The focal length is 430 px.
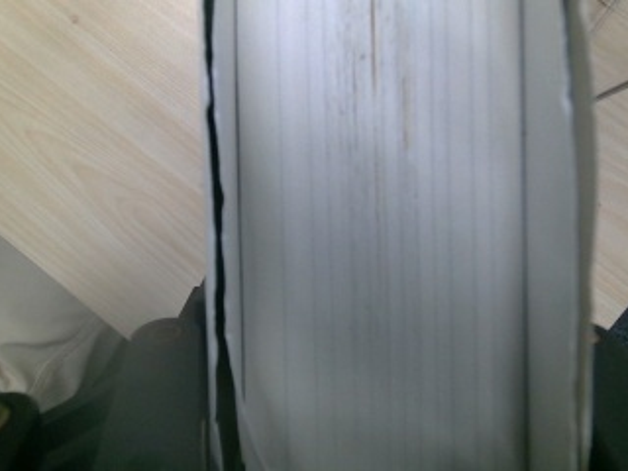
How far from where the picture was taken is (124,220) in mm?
286

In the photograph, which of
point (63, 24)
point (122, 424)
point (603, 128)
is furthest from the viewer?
point (63, 24)

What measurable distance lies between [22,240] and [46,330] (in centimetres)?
10.2

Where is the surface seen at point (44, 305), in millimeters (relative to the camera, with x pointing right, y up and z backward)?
(-229, -59, -355)

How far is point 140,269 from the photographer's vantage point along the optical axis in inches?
11.27

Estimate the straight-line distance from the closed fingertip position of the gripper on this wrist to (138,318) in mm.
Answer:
222

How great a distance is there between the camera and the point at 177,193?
28.2cm

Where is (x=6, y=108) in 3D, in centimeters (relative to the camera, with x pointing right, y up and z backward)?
(-21.3, 8.8, -28.9)

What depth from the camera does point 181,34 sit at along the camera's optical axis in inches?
10.94

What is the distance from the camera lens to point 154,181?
0.283 m

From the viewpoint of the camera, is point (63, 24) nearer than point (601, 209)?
No

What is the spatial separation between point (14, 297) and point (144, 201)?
17.6 cm

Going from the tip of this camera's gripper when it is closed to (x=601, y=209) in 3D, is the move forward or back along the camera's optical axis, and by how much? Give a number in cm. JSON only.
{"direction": "forward", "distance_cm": 15.1}

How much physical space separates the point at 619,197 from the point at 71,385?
0.430 m

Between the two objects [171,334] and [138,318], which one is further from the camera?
[138,318]

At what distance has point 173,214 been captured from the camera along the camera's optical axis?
28.3 cm

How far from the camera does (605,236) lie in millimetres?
264

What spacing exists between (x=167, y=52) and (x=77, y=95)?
6.9 cm

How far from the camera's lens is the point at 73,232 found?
289mm

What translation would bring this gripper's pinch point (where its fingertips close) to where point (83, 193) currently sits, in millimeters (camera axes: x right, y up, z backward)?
(-164, 35, -175)

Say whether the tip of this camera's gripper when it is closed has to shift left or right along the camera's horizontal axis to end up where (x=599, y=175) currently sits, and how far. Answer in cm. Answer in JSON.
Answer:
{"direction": "right", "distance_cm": 16.8}

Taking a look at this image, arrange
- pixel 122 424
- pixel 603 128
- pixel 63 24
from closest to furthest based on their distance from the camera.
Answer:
pixel 122 424 < pixel 603 128 < pixel 63 24

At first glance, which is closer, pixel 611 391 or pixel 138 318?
pixel 611 391

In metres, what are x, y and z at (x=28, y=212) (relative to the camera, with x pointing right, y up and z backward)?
(-0.199, 0.016, -0.291)

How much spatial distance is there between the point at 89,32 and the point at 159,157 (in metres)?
0.098

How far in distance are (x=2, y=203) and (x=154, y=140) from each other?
0.390ft

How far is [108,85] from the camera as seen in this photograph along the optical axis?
0.283m
